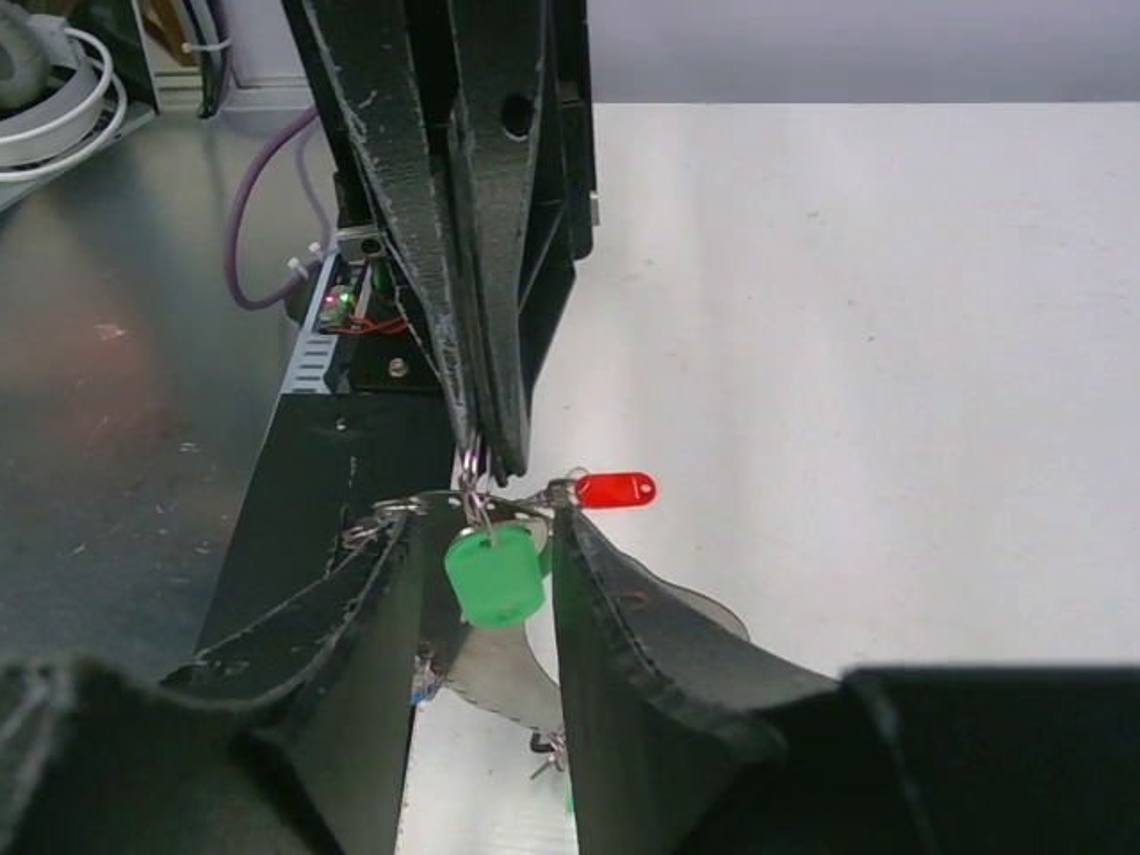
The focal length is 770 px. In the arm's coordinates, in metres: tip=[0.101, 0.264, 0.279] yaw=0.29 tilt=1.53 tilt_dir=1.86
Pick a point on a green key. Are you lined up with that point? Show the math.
Green key: pixel (494, 574)
Spot straight below the gripper: (500, 612)
Gap right in the image ≈ -0.001 m
Gap up in the image ≈ 0.008 m
Image right, in the arm's axes = (cos(yaw), sin(yaw)) = (cos(0.29), sin(0.29)) = (0.958, 0.286)
Image up, in the arm's axes = (-sin(yaw), cos(yaw)) = (-0.286, 0.958)
Move = gap right × image right + gap up × image up = -0.001 × (0.958, 0.286) + 0.008 × (-0.286, 0.958) = (-0.003, 0.007) m
Goal = tip + move = (0.101, 0.264) + (-0.003, 0.007) = (0.098, 0.271) m
Length of the move = √((-0.003)² + 0.007²) = 0.008 m
Lined up (within 0.02 m)? 0.008 < 0.02, so yes
